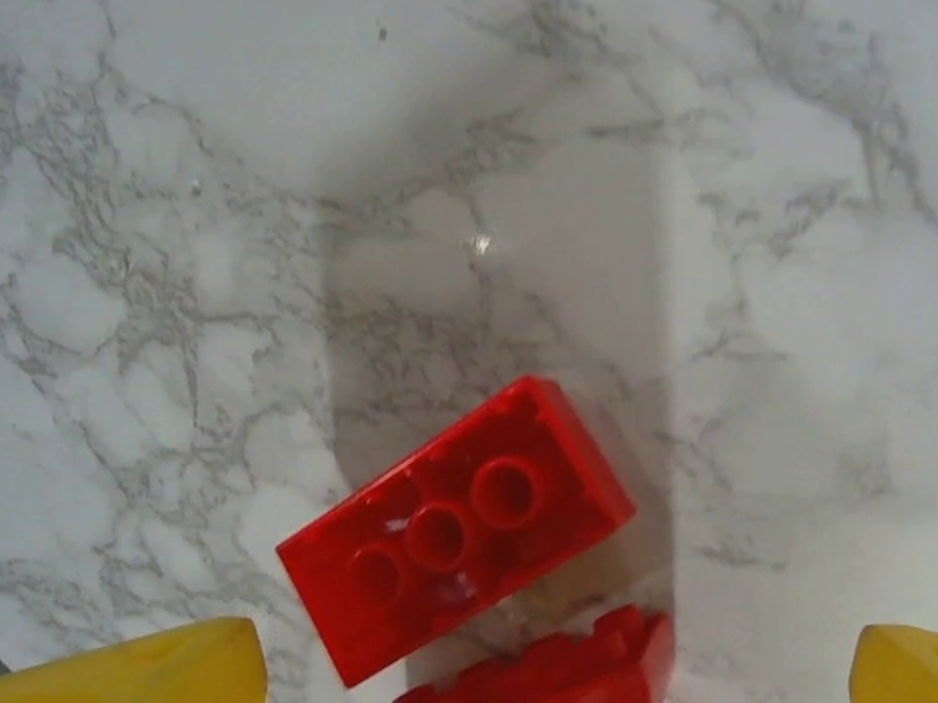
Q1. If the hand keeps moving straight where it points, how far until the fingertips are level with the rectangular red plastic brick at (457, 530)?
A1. 4.1 centimeters

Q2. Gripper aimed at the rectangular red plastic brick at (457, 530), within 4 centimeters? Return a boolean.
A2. true

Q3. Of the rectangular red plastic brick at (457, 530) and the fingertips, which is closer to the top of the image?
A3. the rectangular red plastic brick at (457, 530)

